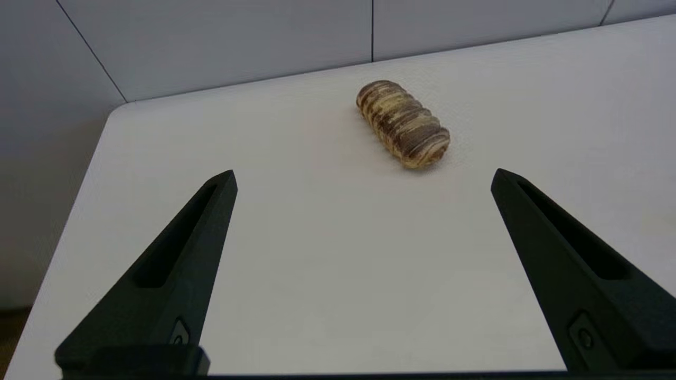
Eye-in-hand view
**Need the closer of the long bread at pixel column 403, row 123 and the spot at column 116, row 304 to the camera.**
The spot at column 116, row 304 is the nearer one.

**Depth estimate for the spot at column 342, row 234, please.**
The depth is 36.6 centimeters.

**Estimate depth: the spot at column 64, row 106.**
Roughly 52.2 centimeters.

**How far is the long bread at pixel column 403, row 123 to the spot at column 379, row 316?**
I get 22.2 centimeters.

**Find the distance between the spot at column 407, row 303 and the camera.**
The camera is 31.6 centimeters from the spot at column 407, row 303.

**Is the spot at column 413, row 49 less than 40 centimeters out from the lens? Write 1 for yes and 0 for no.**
0

